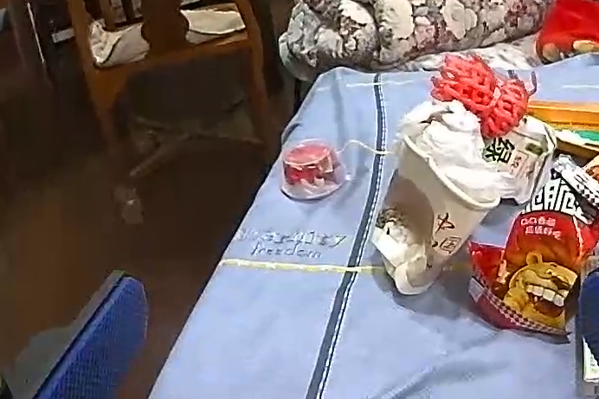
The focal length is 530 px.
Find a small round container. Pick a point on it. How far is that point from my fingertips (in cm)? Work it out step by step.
Where the fingertips would meet: pixel (363, 263), depth ≈ 13.1 cm
Small round container: pixel (312, 168), depth ≈ 42.6 cm
Forward = object depth − fingertip depth = 42.6 − 13.1 = 29.5 cm
Right of the fingertips ≈ -4.2 cm
Down from the fingertips ≈ 0.0 cm
Total distance = √(forward² + right² + down²) = √(29.5² + (-4.2)² + 0.0²) = 29.8 cm
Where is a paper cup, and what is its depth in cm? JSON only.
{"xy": [437, 211], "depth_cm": 29.6}
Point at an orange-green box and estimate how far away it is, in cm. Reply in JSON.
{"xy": [580, 125], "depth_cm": 45.9}
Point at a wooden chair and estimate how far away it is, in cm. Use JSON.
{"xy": [156, 3], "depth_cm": 105.2}
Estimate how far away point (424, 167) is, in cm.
30.2
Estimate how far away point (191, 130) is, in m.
1.484
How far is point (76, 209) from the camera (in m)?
1.315
